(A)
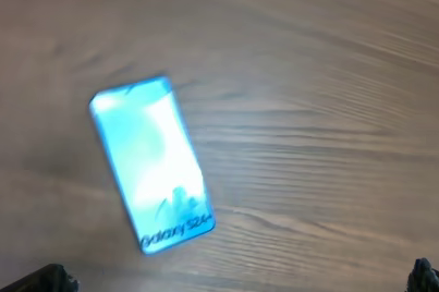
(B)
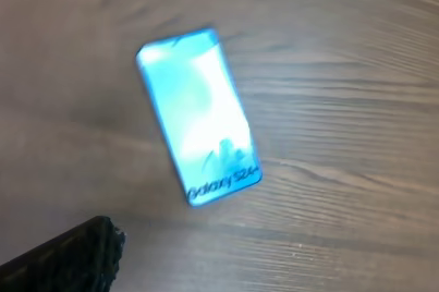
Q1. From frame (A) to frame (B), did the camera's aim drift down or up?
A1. Down

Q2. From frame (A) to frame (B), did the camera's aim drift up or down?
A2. Down

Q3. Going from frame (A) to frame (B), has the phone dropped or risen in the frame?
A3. Risen

